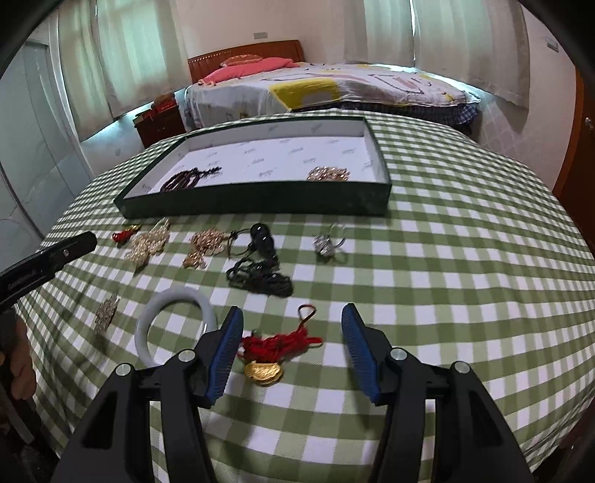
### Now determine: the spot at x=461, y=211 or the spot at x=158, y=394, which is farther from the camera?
The spot at x=461, y=211

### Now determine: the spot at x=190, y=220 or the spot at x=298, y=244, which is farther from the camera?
The spot at x=190, y=220

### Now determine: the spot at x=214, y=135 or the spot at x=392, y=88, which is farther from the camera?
The spot at x=392, y=88

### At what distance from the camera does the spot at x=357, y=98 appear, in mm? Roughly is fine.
586 millimetres

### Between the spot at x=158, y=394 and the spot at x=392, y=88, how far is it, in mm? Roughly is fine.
1025 millimetres

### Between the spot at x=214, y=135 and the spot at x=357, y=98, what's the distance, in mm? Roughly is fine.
511 millimetres

